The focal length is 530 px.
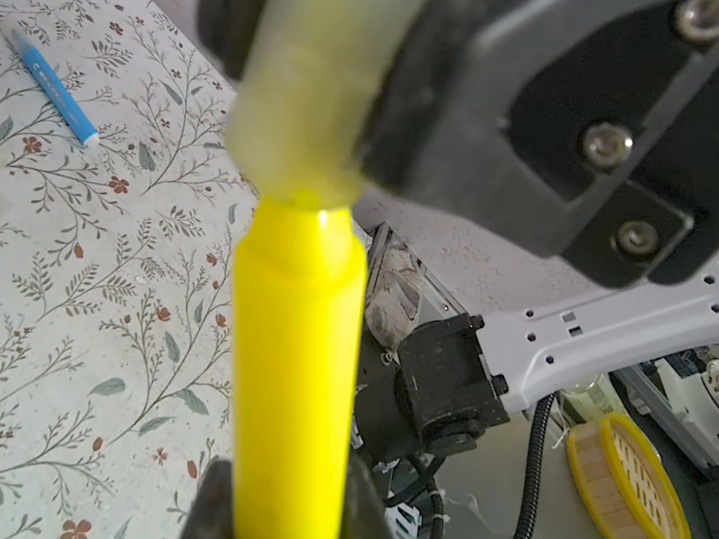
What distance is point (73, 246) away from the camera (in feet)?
1.221

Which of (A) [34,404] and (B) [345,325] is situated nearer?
(B) [345,325]

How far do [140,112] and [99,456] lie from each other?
295 millimetres

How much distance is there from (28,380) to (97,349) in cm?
4.8

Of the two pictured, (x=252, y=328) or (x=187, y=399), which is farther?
(x=187, y=399)

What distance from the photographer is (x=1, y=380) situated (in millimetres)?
303

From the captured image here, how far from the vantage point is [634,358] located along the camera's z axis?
1.365 ft

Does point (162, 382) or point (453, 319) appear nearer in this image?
point (162, 382)

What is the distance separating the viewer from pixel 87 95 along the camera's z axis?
0.445 metres

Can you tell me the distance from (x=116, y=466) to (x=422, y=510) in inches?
10.89

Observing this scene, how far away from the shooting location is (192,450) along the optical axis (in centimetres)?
38.0

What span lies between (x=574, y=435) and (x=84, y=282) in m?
0.722

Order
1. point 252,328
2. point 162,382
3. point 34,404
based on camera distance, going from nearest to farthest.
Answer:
point 252,328, point 34,404, point 162,382

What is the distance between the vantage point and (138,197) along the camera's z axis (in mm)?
438

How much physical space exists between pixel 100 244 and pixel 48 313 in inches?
2.65

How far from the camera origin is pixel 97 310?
0.367m

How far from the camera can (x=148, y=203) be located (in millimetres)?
444

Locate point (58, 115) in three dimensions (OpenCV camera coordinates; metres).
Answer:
(-0.253, -0.121, 0.412)

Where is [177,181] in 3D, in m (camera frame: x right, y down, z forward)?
(-0.173, -0.077, 0.483)

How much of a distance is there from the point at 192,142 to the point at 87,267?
0.191m

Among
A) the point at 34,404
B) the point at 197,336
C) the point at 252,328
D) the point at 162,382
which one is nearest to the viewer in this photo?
the point at 252,328

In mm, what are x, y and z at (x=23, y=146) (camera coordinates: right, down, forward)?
(-257, -87, 374)

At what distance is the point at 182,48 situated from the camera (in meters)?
0.584
